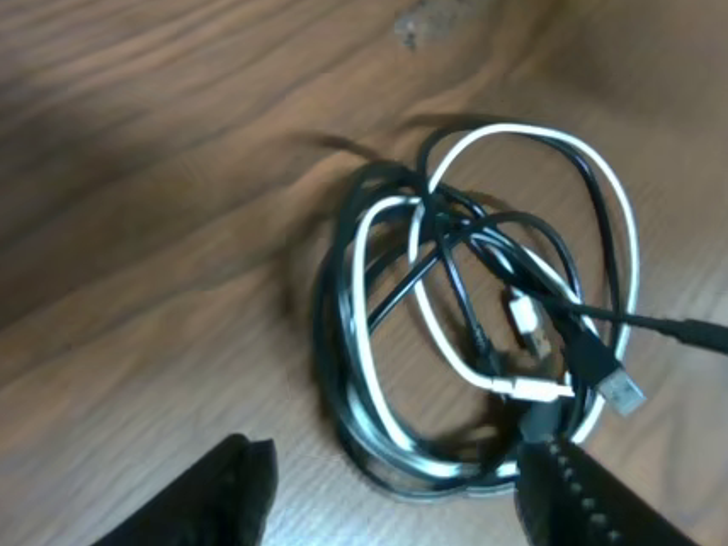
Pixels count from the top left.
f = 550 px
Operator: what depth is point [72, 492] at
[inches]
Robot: About 6.3 inches.
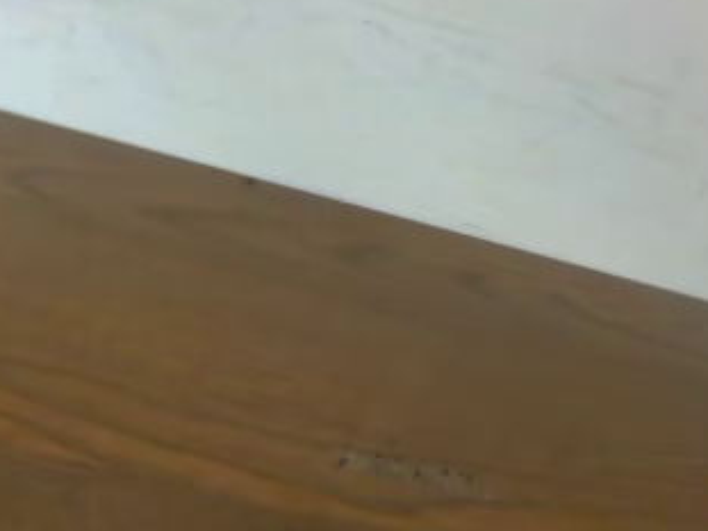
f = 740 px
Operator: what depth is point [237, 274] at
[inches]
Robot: About 18.5 inches.
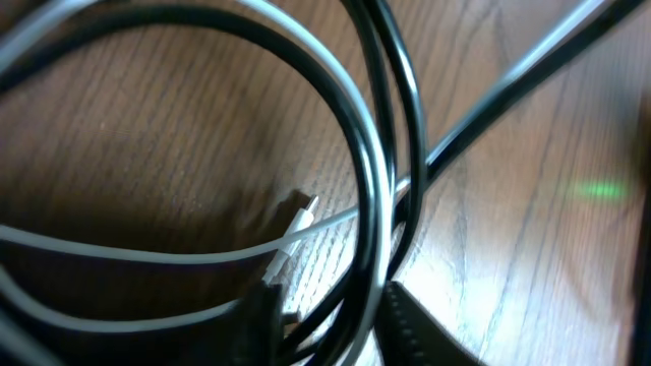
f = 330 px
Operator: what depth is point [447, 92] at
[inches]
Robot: About 6.4 inches.
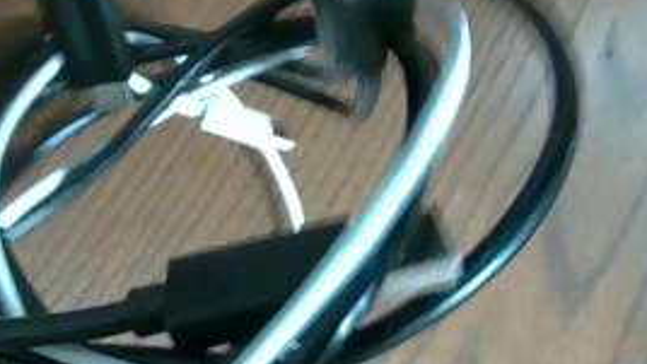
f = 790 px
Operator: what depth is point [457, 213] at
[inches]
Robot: About 10.8 inches.
